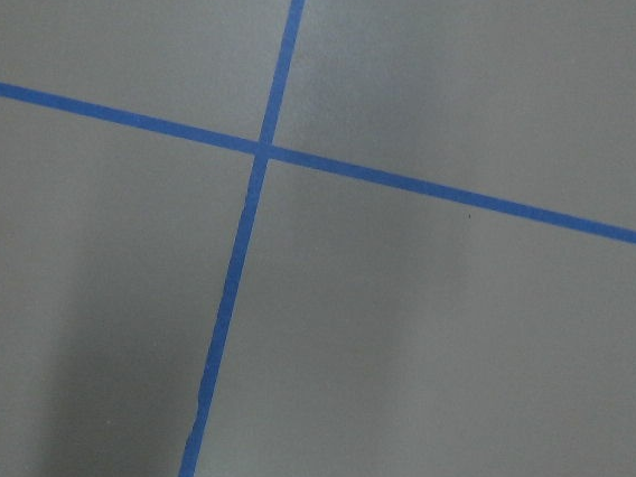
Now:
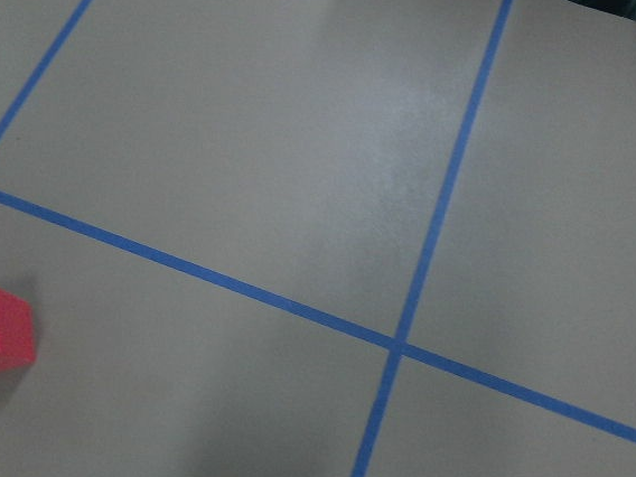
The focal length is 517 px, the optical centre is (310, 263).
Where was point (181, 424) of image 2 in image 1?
[34, 266]
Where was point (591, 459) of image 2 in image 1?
[472, 240]
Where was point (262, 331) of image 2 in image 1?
[111, 155]
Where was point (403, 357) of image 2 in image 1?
[271, 161]
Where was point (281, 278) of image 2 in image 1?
[125, 93]
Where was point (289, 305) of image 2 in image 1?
[138, 122]
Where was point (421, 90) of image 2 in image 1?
out of view
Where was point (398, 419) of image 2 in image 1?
[272, 228]
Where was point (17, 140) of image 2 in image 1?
out of view
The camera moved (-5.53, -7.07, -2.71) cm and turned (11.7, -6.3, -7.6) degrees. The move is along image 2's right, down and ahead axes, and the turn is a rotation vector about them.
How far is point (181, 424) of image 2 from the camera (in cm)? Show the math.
Match in image 1: (34, 266)
Lens distortion: small
Without the rotation = (34, 266) rotated by (-11.7, 6.3, 7.6) degrees = (95, 338)
Disparity in x = 95 - 181 = -86 px
Pixels from centre = 95 - 310 = -215 px
Depth = (focal length · move right - pixels from centre · move ahead) / disparity = (517 · (-5.53) - (-215) · (-2.71)) / (-86) = (-2859.01 - 582.65) / (-86) = -3441.66 / (-86) = 40.0 cm
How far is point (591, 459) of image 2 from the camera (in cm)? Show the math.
Match in image 1: (472, 240)
Lens distortion: small
Without the rotation = (472, 240) rotated by (-11.7, 6.3, 7.6) degrees = (535, 374)
Disparity in y = 374 - 459 = -85 px
Pixels from centre = 374 - 263 = 111 px
Depth = (focal length · move down - pixels from centre · move ahead) / disparity = (517 · (-7.07) - 111 · (-2.71)) / (-85) = (-3655.19 - (-300.81)) / (-85) = -3354.38 / (-85) = 39.5 cm
